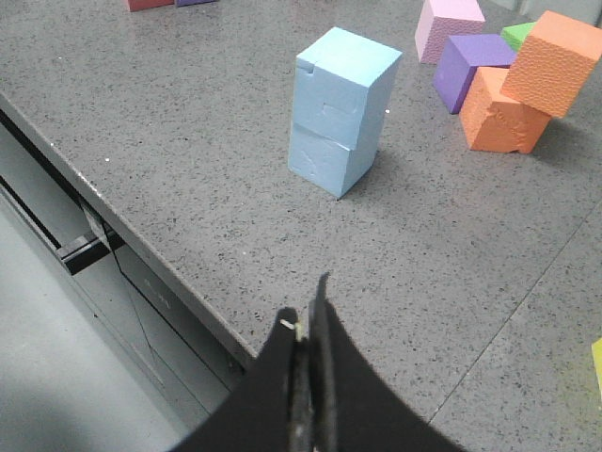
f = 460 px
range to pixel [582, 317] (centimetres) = 35.4
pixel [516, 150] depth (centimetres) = 47.3
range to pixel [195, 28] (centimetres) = 58.8
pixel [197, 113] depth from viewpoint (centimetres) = 48.0
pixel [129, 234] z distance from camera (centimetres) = 38.5
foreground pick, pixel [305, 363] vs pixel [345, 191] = pixel [305, 363]
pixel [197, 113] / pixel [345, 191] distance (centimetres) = 18.0
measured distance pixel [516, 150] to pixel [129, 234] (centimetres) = 38.1
